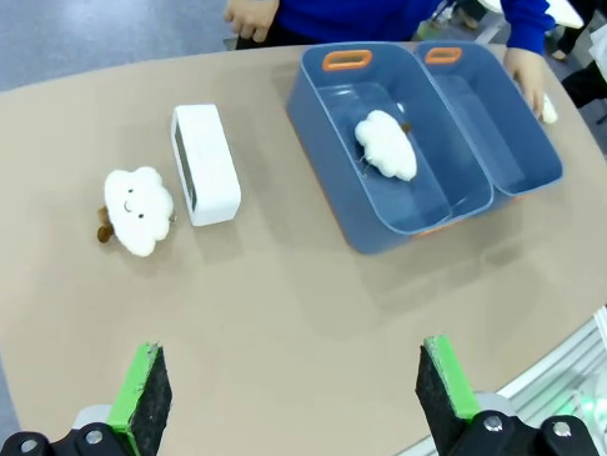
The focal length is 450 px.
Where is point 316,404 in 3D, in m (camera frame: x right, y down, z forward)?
(0.015, 0.197, 0.481)

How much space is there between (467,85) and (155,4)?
5.157 feet

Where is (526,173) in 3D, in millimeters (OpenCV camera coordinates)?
(393, -97, 729)

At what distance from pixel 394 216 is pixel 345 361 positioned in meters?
0.209

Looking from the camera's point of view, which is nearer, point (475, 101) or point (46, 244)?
point (46, 244)

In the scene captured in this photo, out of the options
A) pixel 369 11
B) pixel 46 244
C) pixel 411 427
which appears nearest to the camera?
pixel 46 244

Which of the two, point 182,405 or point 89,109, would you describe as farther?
point 89,109

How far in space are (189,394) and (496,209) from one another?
546 mm

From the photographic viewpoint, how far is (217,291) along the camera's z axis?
496mm

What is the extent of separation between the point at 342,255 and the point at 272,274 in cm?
9.7

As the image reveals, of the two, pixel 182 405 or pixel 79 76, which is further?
pixel 79 76

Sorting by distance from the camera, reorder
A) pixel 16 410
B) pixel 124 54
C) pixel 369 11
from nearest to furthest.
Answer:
pixel 16 410, pixel 369 11, pixel 124 54

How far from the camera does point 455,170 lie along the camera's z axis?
2.052 feet

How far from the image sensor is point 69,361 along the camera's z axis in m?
0.411

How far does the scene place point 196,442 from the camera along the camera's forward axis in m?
0.422

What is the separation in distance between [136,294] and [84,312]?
6.2 centimetres

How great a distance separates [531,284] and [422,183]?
24.7 cm

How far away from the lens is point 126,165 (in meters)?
0.517

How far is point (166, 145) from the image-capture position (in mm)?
545

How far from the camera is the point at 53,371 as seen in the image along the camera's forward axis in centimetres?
40.0

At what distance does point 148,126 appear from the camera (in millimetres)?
545

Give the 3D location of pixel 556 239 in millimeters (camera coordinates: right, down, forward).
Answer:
(454, 19, 726)

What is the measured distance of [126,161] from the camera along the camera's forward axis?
519mm
